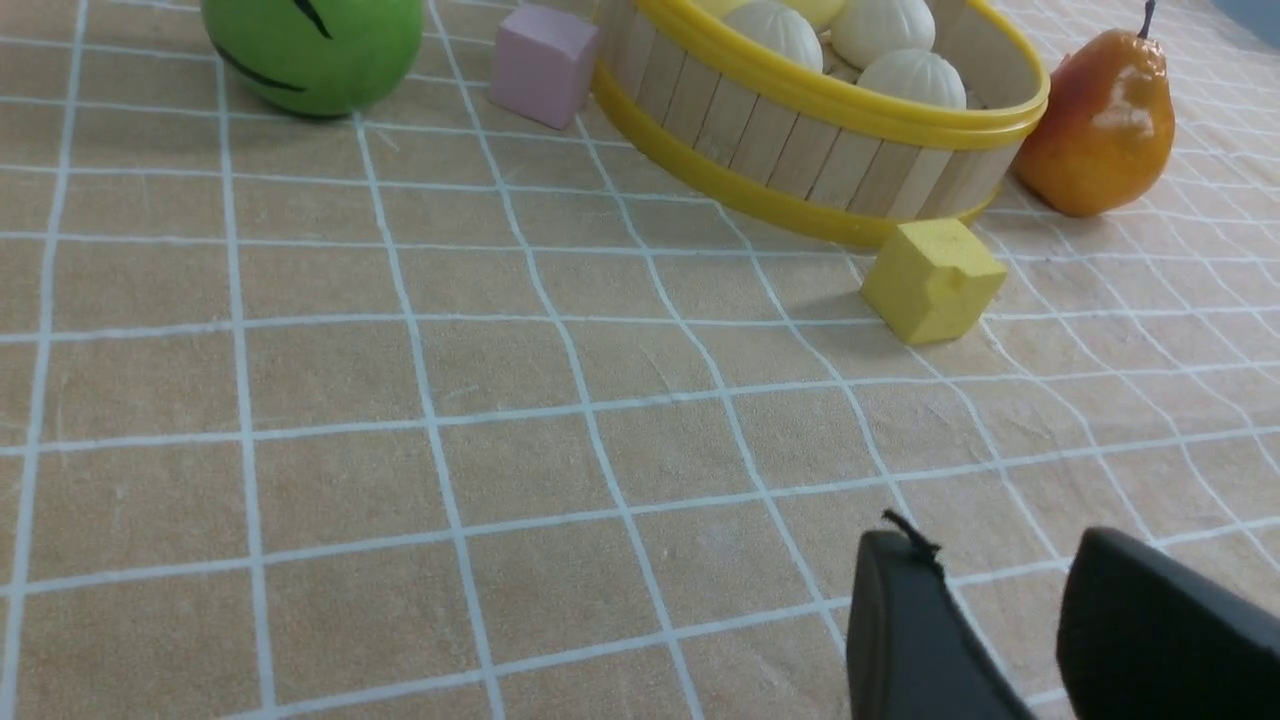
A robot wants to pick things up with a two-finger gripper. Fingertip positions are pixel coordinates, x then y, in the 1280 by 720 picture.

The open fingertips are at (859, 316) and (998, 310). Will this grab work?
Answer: Yes

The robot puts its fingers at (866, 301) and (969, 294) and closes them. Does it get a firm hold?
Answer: Yes

